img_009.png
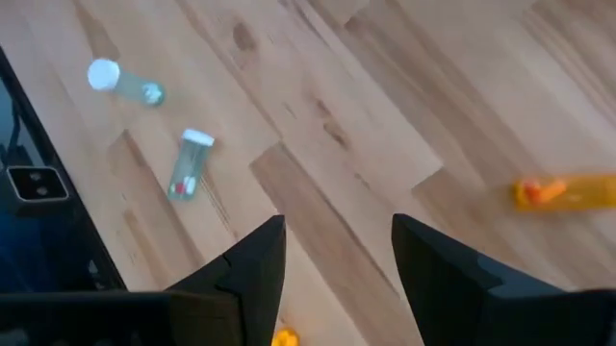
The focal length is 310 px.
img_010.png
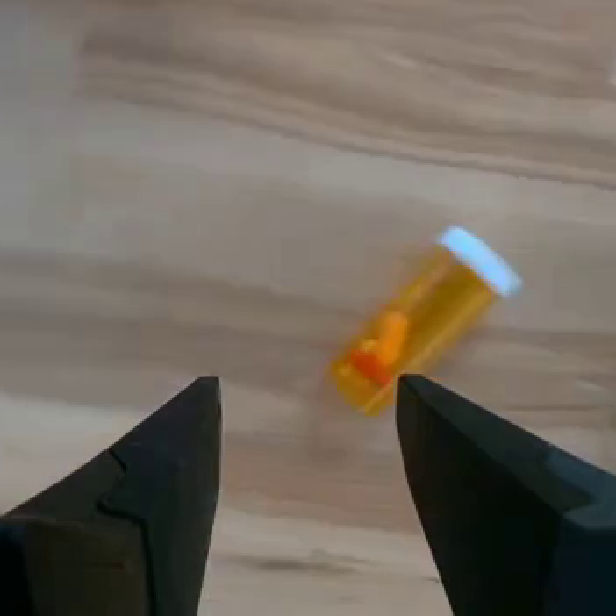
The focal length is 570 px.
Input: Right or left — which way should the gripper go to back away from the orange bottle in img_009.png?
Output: Left
